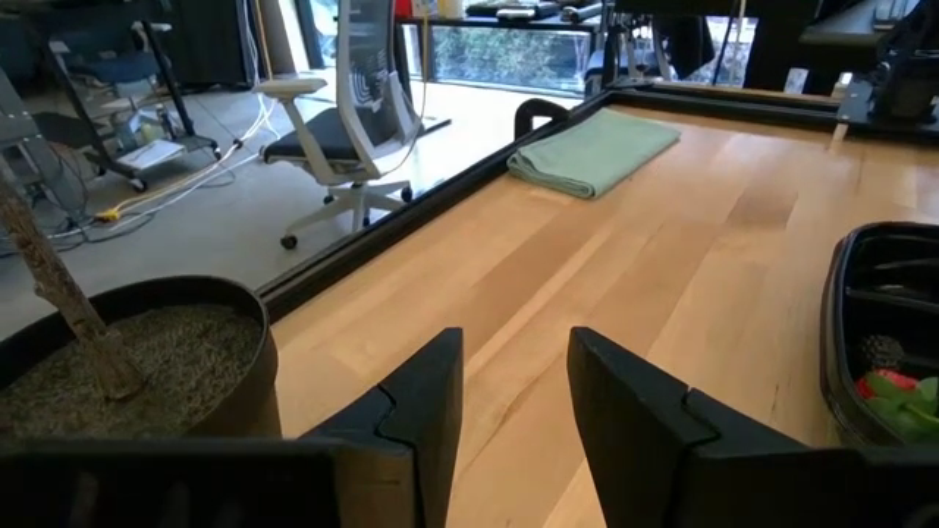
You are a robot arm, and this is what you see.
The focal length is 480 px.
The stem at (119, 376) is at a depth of 7.7 in.
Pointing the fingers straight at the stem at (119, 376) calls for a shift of 6.2 in to the left and 2.1 in down.
